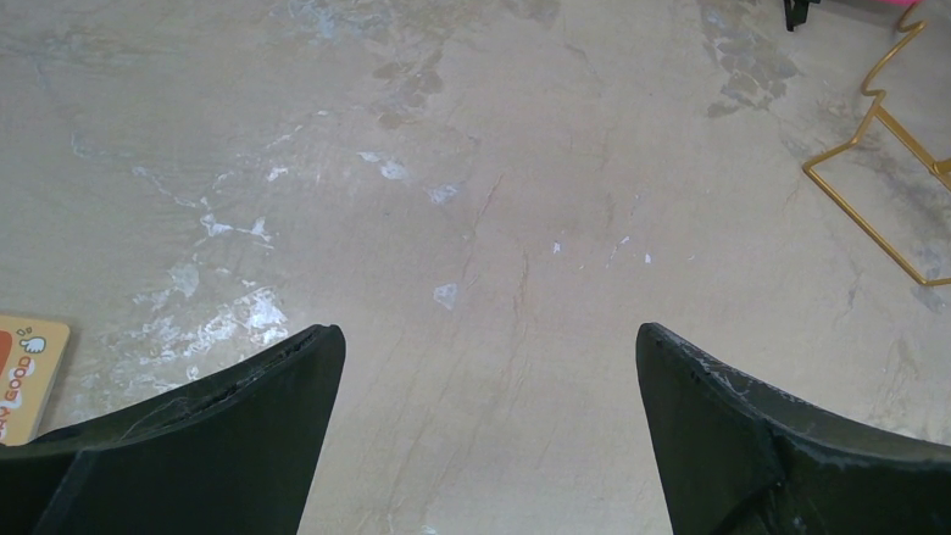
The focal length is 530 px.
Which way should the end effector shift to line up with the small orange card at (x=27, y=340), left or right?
Left
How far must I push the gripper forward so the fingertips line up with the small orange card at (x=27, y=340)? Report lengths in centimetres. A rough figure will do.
7 centimetres
